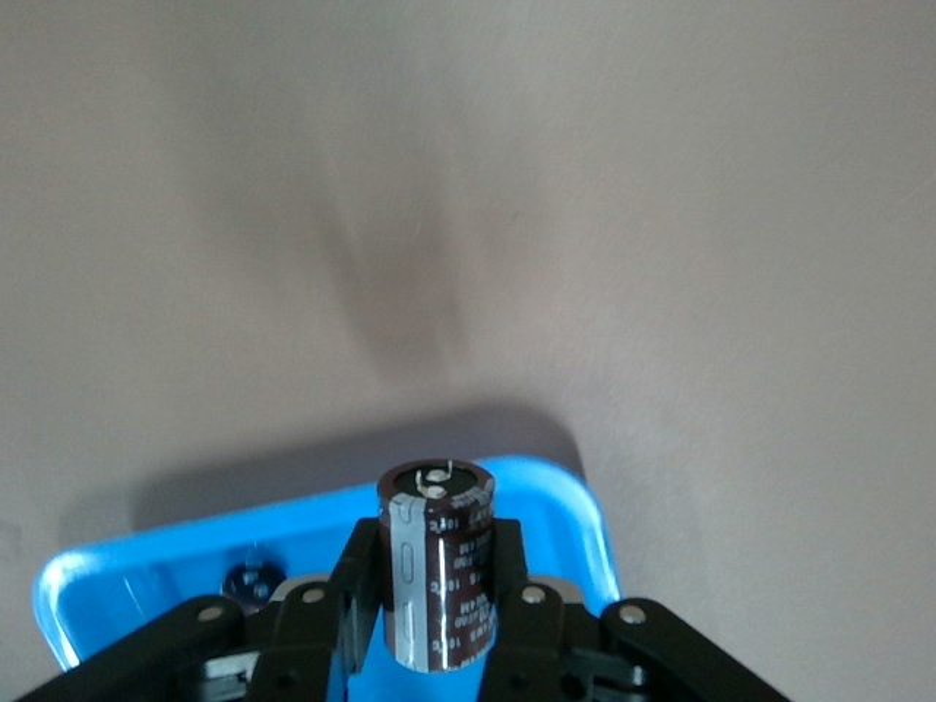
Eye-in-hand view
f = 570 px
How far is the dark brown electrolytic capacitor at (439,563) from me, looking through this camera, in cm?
13.1
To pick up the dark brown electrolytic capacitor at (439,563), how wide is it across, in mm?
25
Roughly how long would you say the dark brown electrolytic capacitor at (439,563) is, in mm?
52
